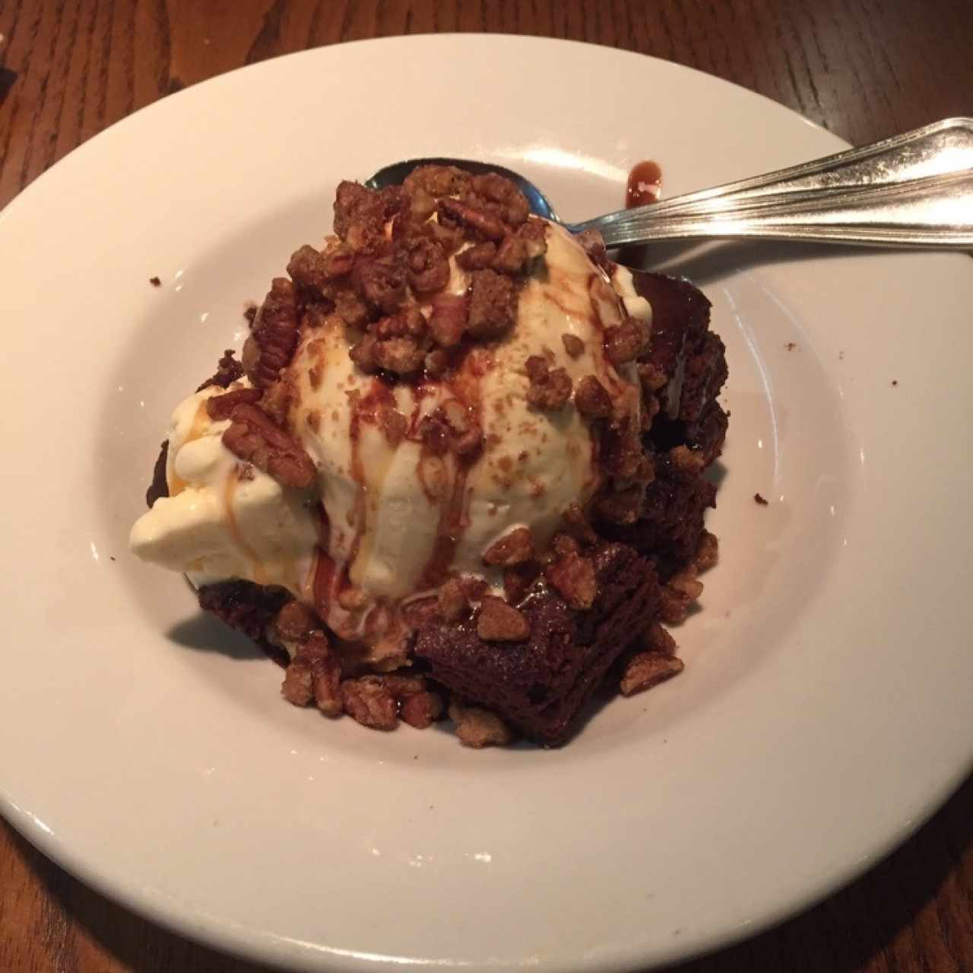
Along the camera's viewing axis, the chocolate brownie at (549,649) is 308 millimetres out.
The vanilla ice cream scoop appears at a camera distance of 303 millimetres.
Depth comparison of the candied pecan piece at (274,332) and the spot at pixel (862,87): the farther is the spot at pixel (862,87).
